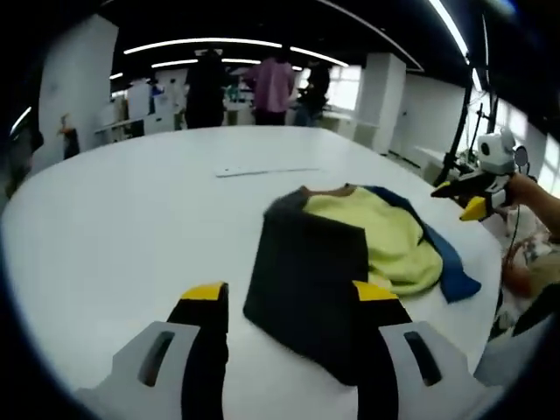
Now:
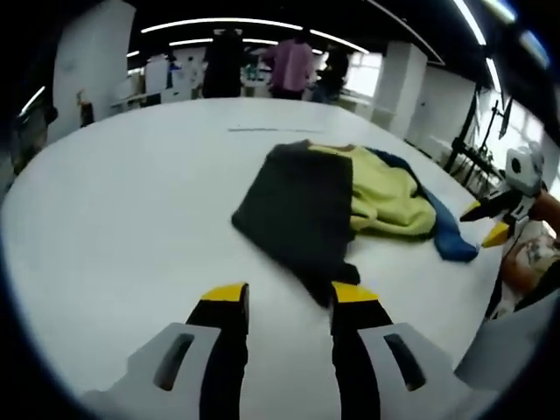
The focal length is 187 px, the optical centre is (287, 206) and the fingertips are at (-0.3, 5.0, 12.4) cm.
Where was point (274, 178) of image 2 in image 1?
[277, 250]
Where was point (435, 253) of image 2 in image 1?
[441, 298]
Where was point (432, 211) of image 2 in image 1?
[439, 260]
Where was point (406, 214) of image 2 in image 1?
[415, 271]
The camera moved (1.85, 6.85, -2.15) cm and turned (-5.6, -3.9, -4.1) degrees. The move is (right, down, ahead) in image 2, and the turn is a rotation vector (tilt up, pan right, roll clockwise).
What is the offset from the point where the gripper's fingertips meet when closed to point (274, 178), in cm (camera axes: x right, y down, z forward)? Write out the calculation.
Match in image 1: (277, 250)
Lens distortion: small
Without the rotation = (277, 250) rotated by (5.6, 3.9, 4.1) degrees = (287, 231)
Disparity in y = 231 − 178 = 53 px
Pixels from centre = 231 − 206 = 25 px
Depth = (focal length × move down − pixels from centre × move ahead) / disparity = (187 × 6.85 − 25 × (-2.15)) / 53 = (1280.95 − (-53.75)) / 53 = 1334.7 / 53 = 25.2 cm
Right of the camera ≈ -1.8 cm
Down from the camera ≈ -3.9 cm
From the fingertips = (right, down, depth) − fingertips = (-1.8, -3.9, 25.2) − (-0.3, 5.0, 12.4) = (-1.5, -8.9, 12.8) cm
Is that point where the fingertips would close? no
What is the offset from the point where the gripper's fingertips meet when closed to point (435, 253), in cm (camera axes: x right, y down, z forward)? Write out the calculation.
Match in image 1: (441, 298)
Lens distortion: too large to triangulate
Estimated depth ≈ 19.5 cm
Right of the camera ≈ 20.8 cm
Down from the camera ≈ 6.6 cm
From the fingertips = (right, down, depth) − fingertips = (20.8, 6.6, 19.5) − (-0.3, 5.0, 12.4) = (21.1, 1.6, 7.1) cm
Is that point where the fingertips would close? no
